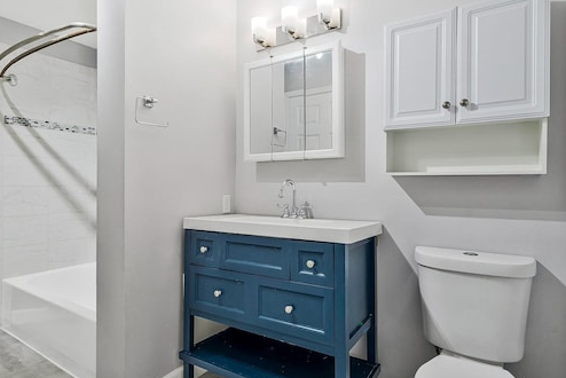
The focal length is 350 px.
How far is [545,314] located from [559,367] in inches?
8.3

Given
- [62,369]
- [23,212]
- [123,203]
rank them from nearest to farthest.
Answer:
1. [123,203]
2. [62,369]
3. [23,212]

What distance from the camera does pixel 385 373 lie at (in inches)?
74.5

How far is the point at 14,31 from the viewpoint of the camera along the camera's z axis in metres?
2.67

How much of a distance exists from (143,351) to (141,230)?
0.61 metres

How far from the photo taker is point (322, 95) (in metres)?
1.98

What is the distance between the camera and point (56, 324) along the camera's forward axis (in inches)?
83.8

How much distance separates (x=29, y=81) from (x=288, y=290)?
2.76 m

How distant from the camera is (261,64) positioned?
2129mm

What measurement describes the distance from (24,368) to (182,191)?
4.83 feet

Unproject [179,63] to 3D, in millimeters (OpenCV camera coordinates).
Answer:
(-592, -713, 1942)

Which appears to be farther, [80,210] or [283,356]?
[80,210]

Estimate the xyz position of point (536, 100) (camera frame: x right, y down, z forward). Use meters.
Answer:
(0.97, -0.34, 1.41)

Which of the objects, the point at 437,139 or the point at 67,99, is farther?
the point at 67,99

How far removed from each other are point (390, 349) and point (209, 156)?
1483 mm

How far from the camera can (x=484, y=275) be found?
148 centimetres

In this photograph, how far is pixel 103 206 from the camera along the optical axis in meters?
1.74

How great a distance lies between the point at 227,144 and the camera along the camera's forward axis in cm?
234

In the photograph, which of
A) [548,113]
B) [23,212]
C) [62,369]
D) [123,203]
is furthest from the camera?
[23,212]

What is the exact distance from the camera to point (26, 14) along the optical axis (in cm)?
258

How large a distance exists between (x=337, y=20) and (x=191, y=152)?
1.12 meters

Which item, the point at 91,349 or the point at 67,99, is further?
the point at 67,99

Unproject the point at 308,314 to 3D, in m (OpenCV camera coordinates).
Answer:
(0.11, 0.55, 1.58)
